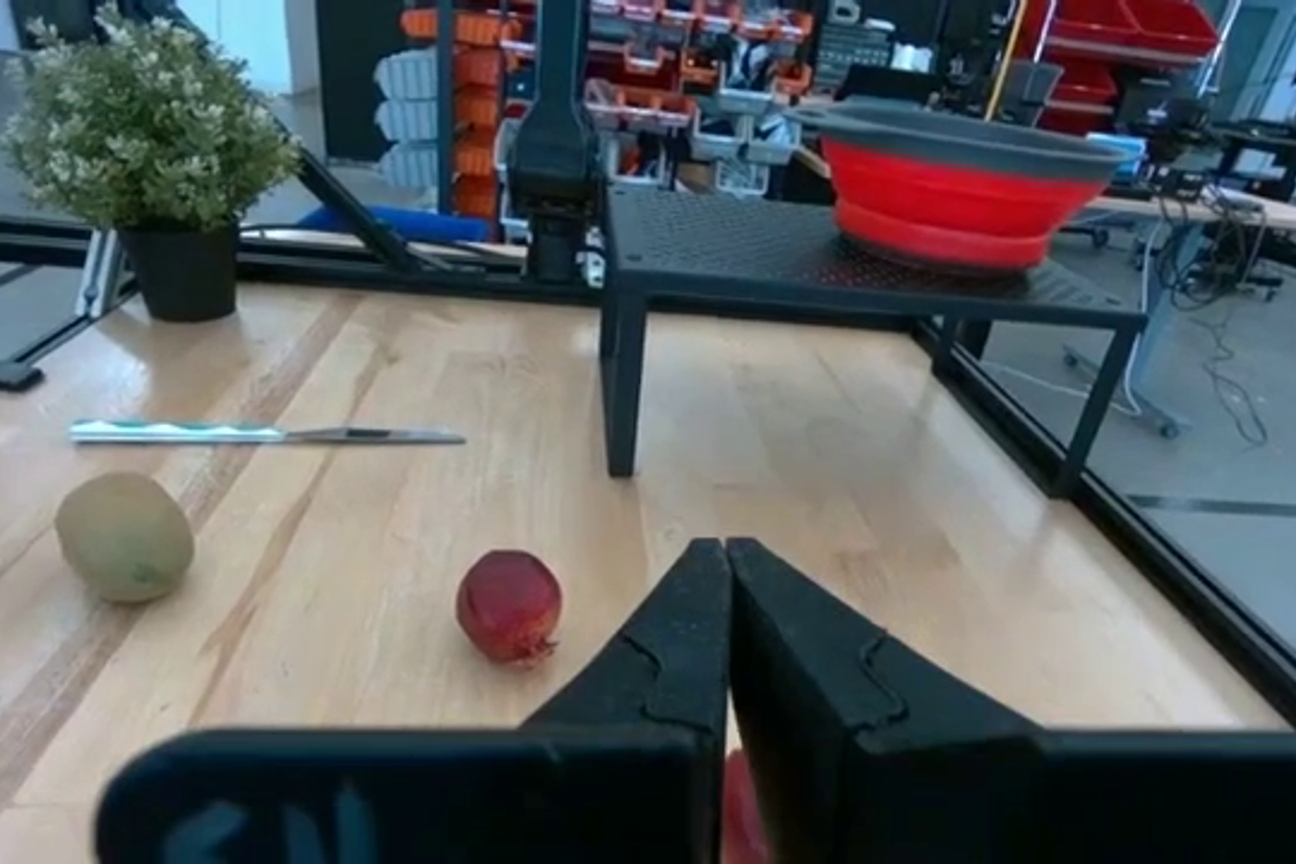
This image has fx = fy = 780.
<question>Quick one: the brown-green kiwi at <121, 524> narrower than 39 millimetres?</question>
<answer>No</answer>
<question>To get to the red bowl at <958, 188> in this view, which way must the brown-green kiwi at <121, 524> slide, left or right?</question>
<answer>Right</answer>
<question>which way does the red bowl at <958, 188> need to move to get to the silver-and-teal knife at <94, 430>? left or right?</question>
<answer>Left</answer>
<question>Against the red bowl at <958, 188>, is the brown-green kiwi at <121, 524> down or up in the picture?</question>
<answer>Down</answer>
